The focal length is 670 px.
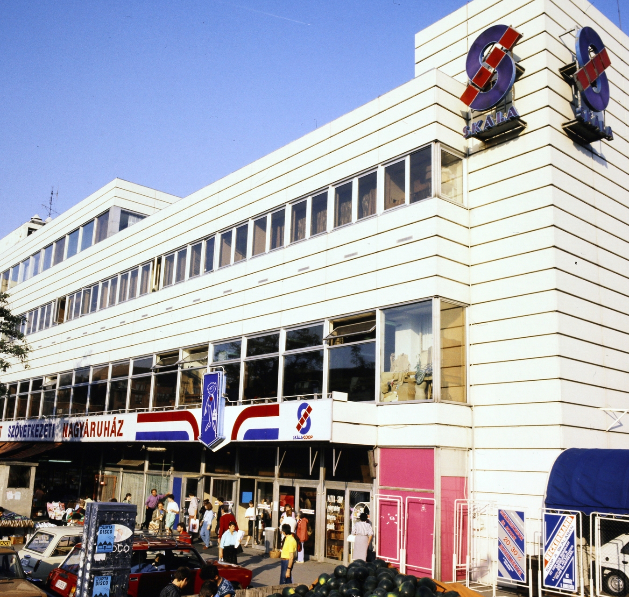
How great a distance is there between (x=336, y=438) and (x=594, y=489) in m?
6.24

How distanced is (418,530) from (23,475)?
2599cm

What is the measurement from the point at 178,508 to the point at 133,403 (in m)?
8.48

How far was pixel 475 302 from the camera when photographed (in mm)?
19066

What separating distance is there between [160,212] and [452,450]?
19.8 metres

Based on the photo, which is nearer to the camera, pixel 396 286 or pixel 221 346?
pixel 396 286

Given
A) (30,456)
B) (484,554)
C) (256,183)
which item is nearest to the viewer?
(484,554)

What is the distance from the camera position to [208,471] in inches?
1021

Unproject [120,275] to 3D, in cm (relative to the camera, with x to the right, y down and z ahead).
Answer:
(-1009, -120, 3455)

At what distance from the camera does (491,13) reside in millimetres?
20678

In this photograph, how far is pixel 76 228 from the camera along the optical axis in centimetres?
4162

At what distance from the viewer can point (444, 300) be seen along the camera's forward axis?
18449 mm

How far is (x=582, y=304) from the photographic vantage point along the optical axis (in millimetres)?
18223

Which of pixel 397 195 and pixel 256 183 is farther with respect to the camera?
pixel 256 183

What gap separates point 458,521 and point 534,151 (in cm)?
1012

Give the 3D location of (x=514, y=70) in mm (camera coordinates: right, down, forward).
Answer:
(5630, -6432, 18968)

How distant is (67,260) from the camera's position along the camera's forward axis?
40556 mm

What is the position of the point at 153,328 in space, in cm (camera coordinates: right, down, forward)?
(-741, 139, 3066)

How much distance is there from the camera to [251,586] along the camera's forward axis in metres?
15.5

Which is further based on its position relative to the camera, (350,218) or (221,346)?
(221,346)

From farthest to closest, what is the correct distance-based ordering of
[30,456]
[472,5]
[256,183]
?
[30,456]
[256,183]
[472,5]

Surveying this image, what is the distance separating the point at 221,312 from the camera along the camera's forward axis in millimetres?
26531

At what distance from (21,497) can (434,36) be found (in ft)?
90.8
